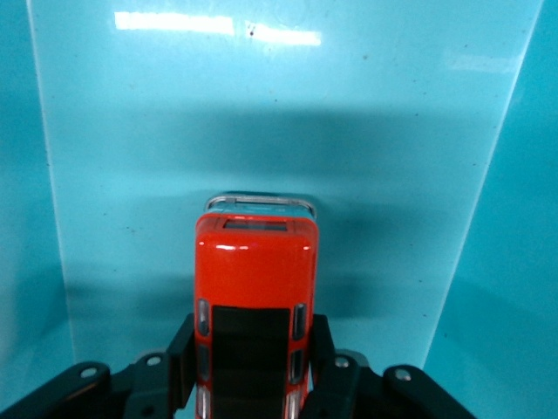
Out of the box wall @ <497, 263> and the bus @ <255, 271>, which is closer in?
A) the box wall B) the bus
B
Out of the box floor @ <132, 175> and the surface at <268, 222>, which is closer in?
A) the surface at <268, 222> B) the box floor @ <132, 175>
A
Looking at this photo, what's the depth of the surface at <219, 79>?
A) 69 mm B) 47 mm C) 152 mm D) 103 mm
C
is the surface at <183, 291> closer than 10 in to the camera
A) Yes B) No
A
